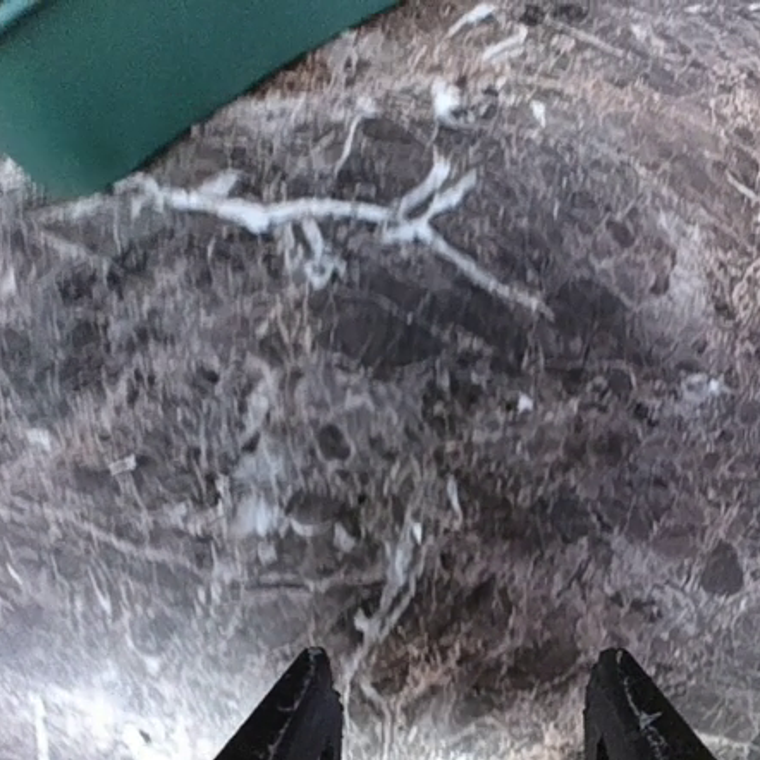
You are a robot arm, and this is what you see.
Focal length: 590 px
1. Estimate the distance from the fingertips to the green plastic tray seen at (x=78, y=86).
Estimated at 158 millimeters.
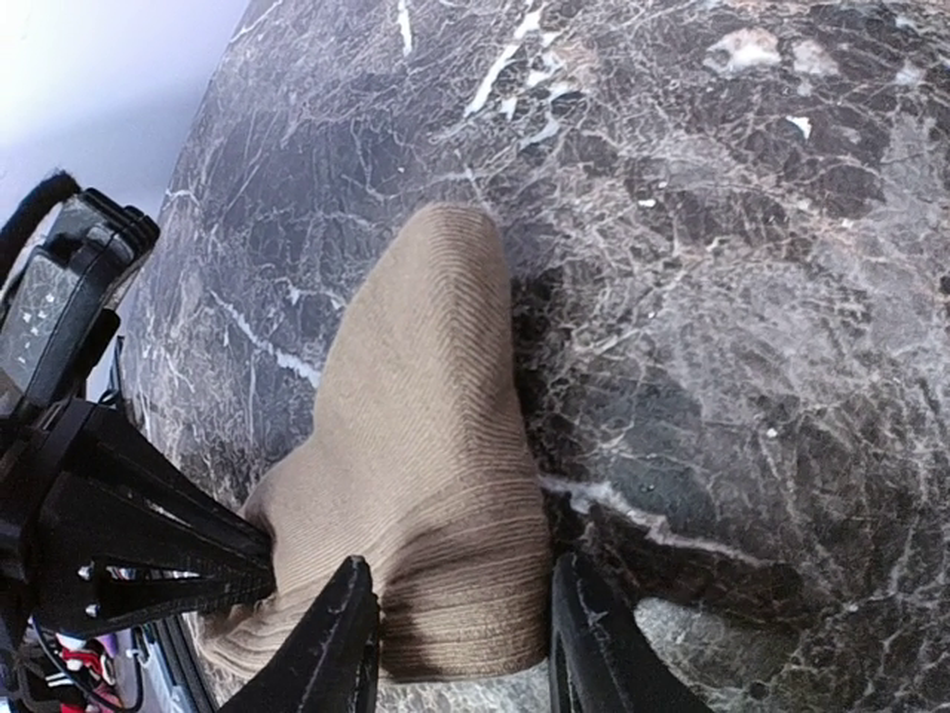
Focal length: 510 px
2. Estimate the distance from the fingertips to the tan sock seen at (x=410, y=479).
Estimated at 31 millimeters.
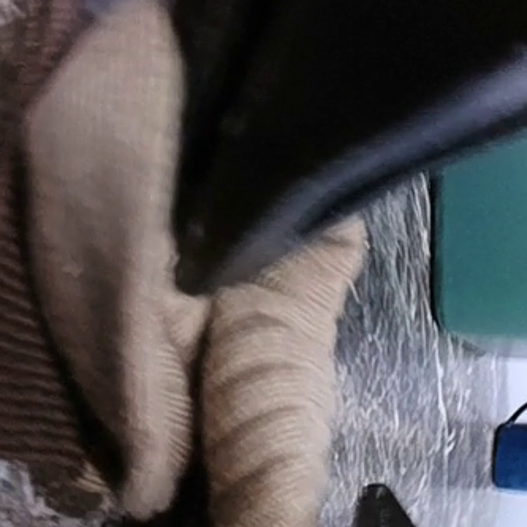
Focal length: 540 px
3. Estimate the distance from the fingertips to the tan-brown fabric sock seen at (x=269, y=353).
Estimated at 39 millimeters.
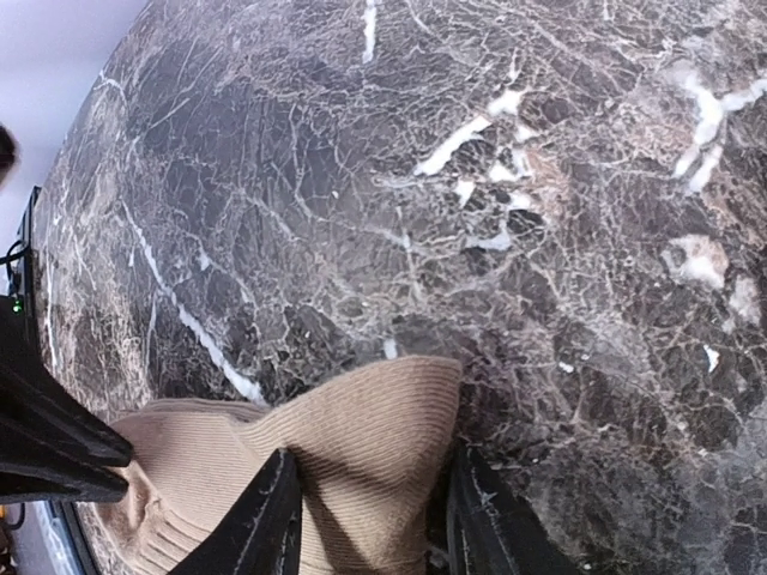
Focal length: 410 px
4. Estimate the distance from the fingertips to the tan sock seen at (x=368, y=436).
Estimated at 23 millimeters.
